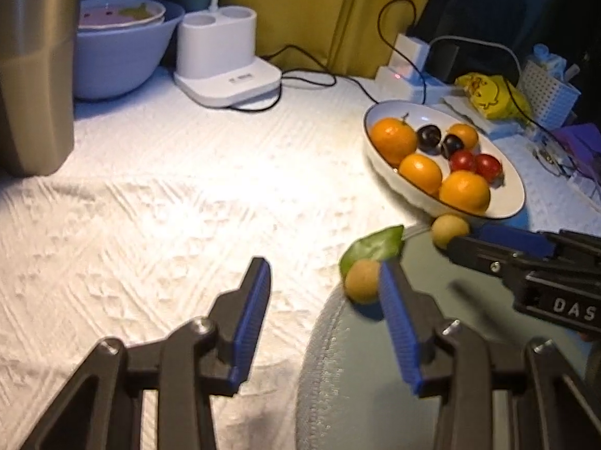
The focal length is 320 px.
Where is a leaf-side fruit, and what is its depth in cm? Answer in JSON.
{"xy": [362, 279], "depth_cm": 16.2}
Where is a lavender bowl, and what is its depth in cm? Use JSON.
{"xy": [117, 61], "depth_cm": 21.2}
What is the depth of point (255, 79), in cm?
31.2
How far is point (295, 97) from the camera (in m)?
0.35
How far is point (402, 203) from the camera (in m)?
0.25
